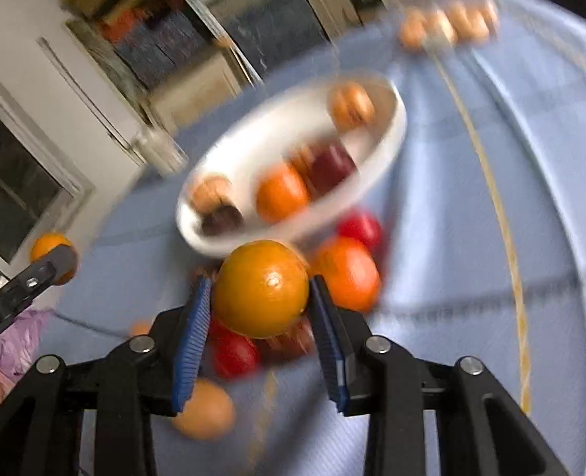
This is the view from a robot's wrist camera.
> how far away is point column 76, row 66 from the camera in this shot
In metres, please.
about 1.194 m
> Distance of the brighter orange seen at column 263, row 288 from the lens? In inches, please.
about 4.3 in
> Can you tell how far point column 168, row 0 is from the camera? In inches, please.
about 49.8 in
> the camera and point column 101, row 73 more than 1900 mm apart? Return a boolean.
false
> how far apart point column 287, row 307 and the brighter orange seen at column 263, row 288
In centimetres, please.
about 1.1 cm
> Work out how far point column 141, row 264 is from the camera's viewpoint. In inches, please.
about 15.4 in
